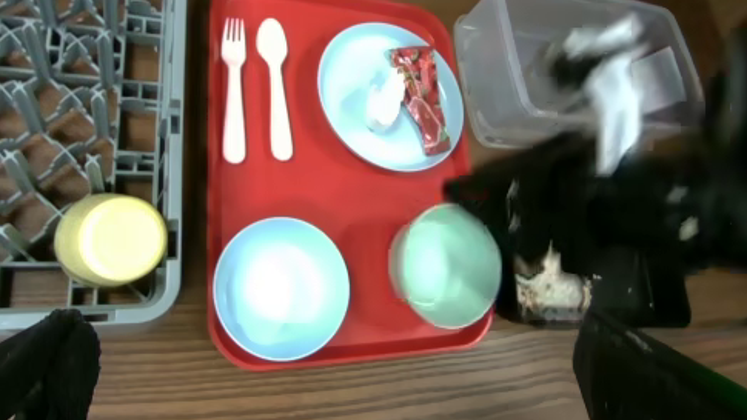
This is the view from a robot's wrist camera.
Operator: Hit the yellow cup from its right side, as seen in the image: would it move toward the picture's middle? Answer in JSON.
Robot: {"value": "no"}
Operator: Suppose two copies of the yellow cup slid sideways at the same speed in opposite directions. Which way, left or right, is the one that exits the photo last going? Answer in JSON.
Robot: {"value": "right"}
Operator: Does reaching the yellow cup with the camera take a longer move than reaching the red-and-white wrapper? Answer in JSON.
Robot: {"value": "no"}
